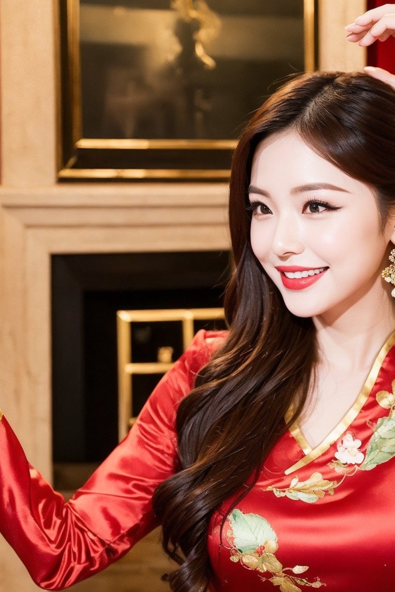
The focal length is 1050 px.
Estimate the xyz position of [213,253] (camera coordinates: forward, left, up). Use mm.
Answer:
(3636, -54, 147)

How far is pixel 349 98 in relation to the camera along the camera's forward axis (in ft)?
5.01

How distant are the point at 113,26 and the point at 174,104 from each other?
1.09 ft

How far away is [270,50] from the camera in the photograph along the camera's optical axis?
3606 mm

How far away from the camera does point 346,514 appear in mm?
1508

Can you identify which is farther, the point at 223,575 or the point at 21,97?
the point at 21,97

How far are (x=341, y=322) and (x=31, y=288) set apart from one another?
1.97 meters

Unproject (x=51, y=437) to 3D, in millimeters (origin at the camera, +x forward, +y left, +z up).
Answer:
(3557, 487, -471)

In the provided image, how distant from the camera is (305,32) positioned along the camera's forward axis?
359 cm

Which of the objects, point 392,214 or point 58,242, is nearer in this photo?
point 392,214

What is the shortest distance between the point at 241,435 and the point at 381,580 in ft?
0.97

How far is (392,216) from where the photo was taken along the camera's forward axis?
5.27ft

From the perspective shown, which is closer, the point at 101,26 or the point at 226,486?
the point at 226,486

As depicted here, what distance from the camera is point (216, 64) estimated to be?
359 centimetres

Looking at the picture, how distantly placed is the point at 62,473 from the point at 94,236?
83 centimetres

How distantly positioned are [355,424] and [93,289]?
2.09 m

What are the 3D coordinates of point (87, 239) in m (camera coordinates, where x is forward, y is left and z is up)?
(3.51, 0.36, 0.19)

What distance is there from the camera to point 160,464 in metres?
1.71

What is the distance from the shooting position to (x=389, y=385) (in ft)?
5.34

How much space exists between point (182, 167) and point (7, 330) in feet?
2.65

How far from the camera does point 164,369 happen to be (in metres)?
3.69
